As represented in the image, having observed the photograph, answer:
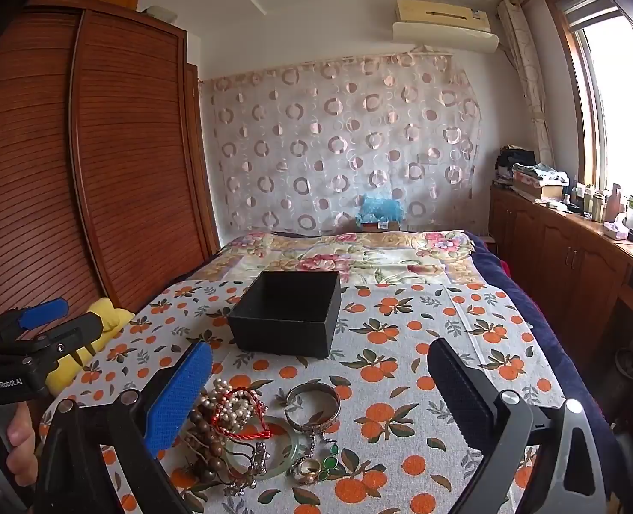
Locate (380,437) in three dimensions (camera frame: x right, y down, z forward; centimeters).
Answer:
(6.0, 16.8, 19.9)

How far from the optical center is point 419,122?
1779 millimetres

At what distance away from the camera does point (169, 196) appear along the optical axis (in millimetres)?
1141

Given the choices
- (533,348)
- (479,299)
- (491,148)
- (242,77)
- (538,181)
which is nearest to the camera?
(533,348)

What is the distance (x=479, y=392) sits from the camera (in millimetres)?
62

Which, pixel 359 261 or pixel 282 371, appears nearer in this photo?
pixel 282 371

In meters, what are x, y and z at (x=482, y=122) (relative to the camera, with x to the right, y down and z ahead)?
(1.355, -1.128, 1.641)

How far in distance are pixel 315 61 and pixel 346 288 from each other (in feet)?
6.88

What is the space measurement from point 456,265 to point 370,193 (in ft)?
3.87

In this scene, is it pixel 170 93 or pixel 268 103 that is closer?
pixel 170 93

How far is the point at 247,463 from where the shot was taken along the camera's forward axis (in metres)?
0.18

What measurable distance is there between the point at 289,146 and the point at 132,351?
2.03 m

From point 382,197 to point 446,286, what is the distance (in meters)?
1.80

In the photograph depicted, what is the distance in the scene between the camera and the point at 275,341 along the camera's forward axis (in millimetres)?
313

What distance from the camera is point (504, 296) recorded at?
14.45 inches

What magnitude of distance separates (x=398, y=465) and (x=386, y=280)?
91.4 cm

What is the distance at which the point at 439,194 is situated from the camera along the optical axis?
194.6 cm

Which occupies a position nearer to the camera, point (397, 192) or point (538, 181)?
point (538, 181)

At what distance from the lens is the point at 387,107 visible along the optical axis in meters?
1.79

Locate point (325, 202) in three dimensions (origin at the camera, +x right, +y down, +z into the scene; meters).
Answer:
(0.071, -0.455, 2.189)

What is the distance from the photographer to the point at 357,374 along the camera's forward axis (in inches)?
10.95

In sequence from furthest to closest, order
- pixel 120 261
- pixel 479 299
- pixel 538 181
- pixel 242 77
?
pixel 242 77 > pixel 538 181 > pixel 120 261 > pixel 479 299

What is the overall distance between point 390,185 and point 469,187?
2.234 ft
